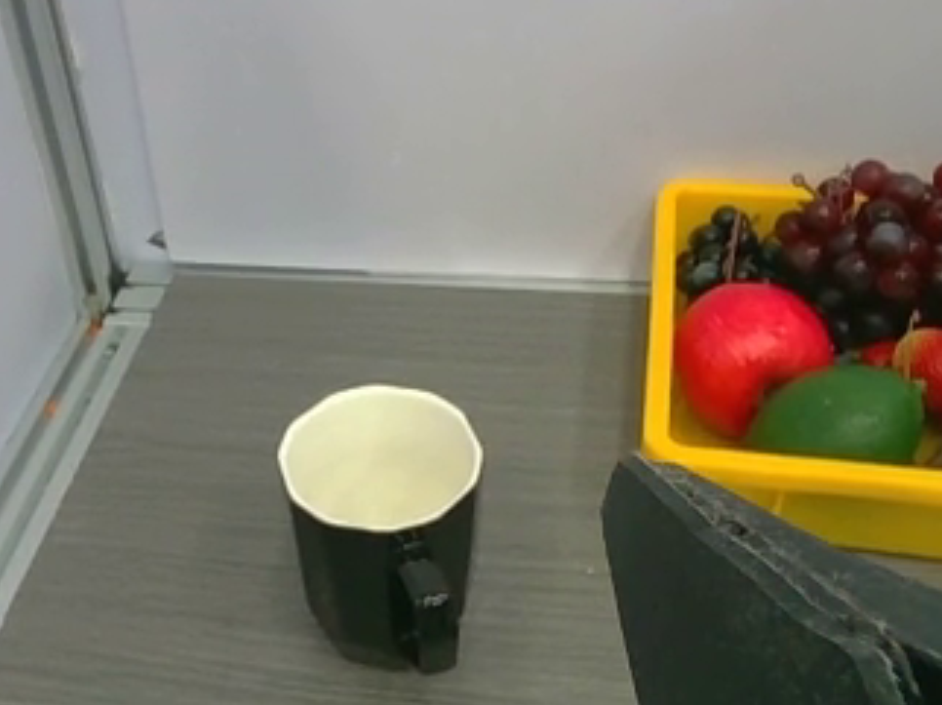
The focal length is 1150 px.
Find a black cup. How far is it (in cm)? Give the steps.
Location: (381, 466)
Edge pixels: (356, 660), (388, 387)
Size in pixels = √((388 - 356)² + (660 - 387)²) = 275 px
Real size ≈ 12.1 cm
Distance = focal length × real size / size in pixels = 1150 × 12.1 / 275 = 50.6 cm
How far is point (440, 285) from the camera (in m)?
0.743
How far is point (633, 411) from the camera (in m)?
0.635
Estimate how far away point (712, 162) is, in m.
0.685
